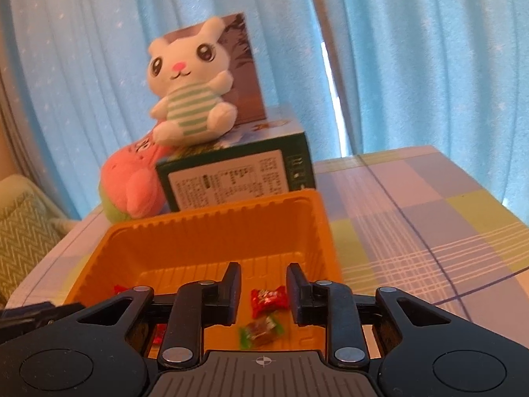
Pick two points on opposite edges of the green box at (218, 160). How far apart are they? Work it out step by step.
Actual span ~ 19.8 cm
Edge pixels: (157, 172), (308, 145)
Span in pixels = sqrt((308 - 157)**2 + (172 - 145)**2) = 153 px
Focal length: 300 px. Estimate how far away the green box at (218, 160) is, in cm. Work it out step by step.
Depth = focal length * actual span / span in pixels = 300 * 19.8 / 153 = 38.8 cm
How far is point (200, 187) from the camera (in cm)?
37.8
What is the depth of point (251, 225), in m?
0.326
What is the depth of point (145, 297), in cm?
8.2
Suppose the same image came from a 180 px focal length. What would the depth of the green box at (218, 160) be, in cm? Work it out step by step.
Depth = focal length * actual span / span in pixels = 180 * 19.8 / 153 = 23.3 cm
